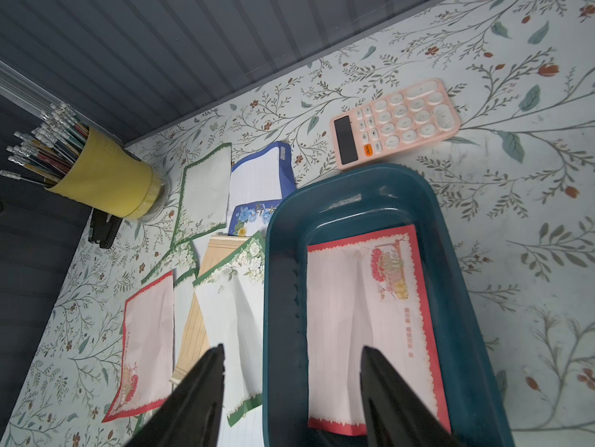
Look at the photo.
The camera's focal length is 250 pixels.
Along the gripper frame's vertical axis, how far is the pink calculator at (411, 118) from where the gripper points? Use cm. Go 5.5 cm up.
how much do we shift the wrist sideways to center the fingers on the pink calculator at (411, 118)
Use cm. Probably 13.8 cm to the right.
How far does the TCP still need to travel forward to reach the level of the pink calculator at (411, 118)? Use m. 0.259 m or so.
